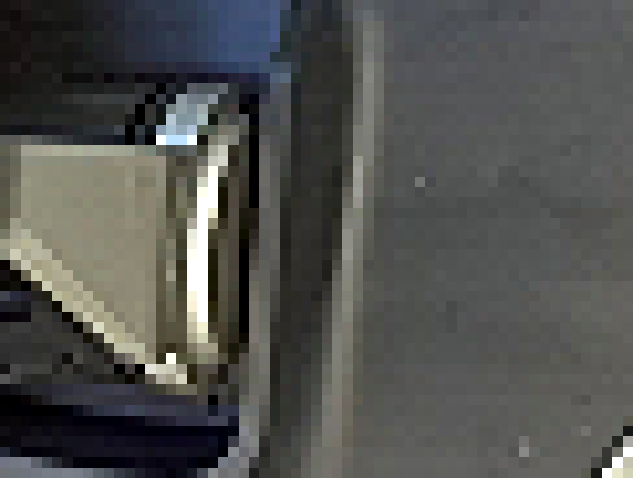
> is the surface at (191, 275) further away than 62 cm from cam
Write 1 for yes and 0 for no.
0
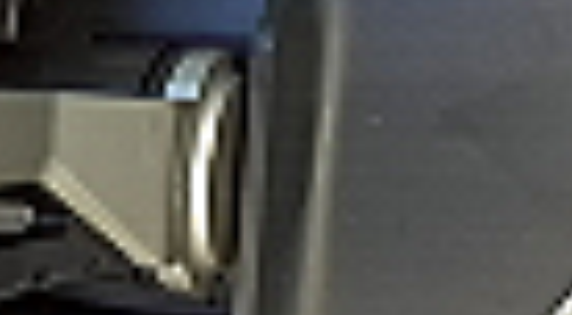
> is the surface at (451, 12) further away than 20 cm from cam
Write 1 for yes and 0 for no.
1
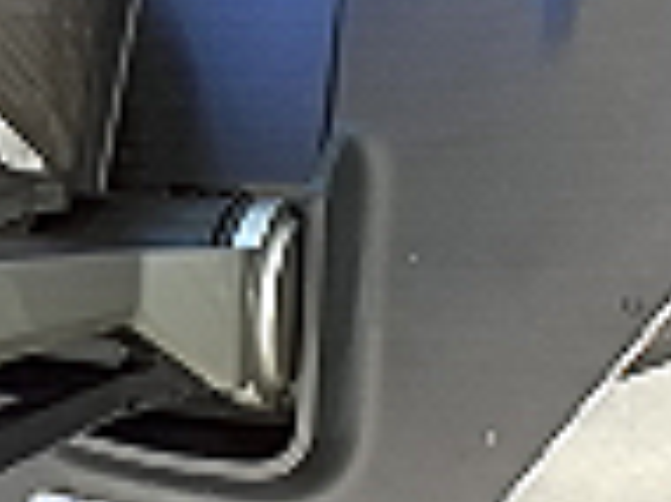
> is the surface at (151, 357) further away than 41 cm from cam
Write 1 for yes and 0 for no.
0
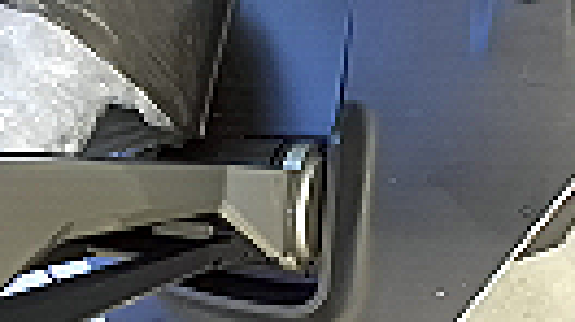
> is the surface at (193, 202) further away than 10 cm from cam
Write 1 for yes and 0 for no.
1
